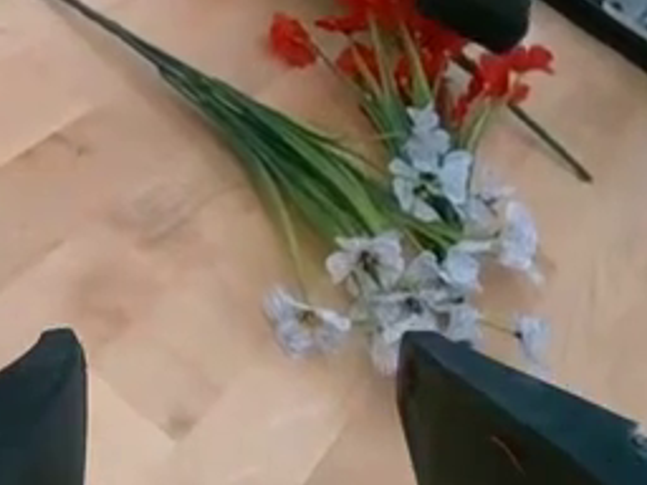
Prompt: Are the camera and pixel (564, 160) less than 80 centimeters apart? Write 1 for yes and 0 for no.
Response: 1

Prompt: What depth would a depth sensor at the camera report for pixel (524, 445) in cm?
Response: 8.0

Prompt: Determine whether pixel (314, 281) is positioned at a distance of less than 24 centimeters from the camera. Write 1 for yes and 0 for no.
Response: 0

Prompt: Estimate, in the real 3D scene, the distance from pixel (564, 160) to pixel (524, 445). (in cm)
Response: 51.4

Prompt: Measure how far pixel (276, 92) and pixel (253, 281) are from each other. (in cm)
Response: 14.3

